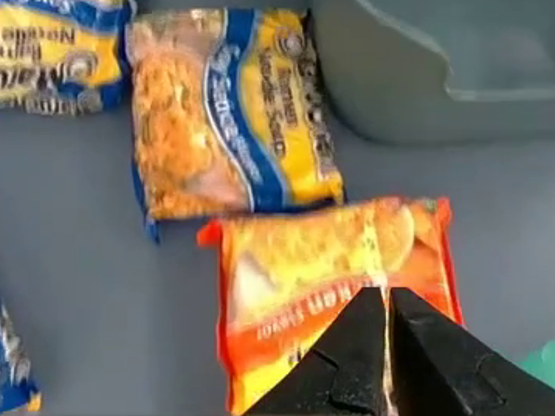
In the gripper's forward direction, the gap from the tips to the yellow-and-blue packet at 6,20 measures 18 cm.
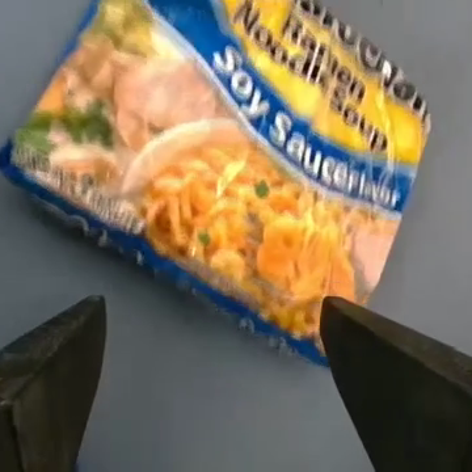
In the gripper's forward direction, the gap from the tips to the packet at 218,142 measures 2 cm.
